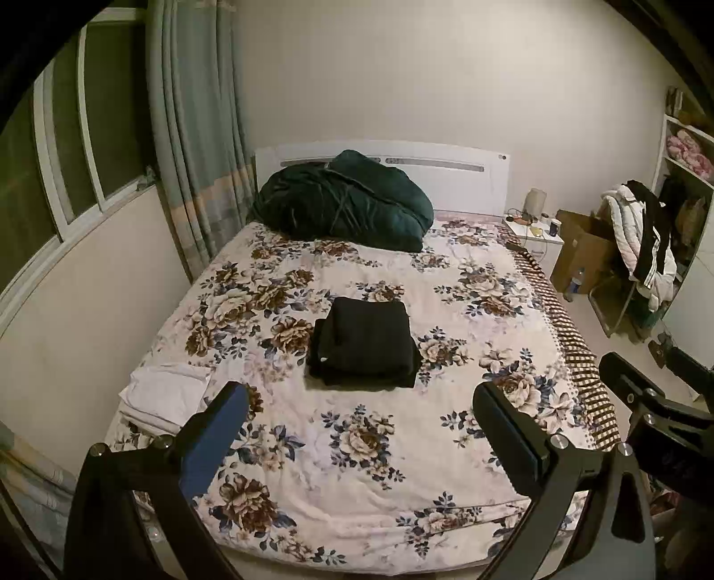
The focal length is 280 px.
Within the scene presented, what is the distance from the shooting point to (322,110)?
4.707 ft

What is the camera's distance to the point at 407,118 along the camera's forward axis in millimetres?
1442

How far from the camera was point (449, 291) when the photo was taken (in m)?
0.992

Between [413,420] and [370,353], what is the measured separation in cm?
20.2

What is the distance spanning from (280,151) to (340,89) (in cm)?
56.7

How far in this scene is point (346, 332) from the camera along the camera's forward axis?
733mm

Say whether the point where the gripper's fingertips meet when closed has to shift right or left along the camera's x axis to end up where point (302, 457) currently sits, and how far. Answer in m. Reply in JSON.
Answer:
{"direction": "left", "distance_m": 0.124}

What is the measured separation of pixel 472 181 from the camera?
159.2cm

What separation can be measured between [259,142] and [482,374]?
6.001 ft

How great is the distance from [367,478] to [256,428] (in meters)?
0.288

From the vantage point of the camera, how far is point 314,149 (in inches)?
61.37

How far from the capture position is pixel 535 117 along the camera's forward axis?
4.232 feet

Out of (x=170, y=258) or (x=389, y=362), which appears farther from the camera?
(x=170, y=258)

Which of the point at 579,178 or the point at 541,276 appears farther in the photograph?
the point at 579,178

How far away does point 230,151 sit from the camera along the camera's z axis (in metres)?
1.362

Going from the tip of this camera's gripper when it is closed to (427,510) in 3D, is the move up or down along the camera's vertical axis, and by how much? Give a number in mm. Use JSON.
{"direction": "down", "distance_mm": 407}

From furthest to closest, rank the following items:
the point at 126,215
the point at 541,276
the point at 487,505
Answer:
the point at 541,276, the point at 126,215, the point at 487,505

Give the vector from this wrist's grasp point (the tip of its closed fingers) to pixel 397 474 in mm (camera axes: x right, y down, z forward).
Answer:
(88, 340, 388)

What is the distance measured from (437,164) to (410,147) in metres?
0.200

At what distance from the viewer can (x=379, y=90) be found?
52.73 inches

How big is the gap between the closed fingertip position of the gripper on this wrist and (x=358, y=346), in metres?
0.576

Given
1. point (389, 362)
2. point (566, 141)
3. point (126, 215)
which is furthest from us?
point (566, 141)

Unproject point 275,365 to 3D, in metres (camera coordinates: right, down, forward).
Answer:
(-0.231, 0.177, 0.741)

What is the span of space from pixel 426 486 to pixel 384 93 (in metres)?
1.898

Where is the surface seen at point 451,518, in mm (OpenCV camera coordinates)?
(199, 460, 432)

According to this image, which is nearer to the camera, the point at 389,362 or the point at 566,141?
the point at 389,362

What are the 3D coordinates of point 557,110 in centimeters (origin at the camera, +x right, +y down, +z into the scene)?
(141.6, -136.1, 120.6)
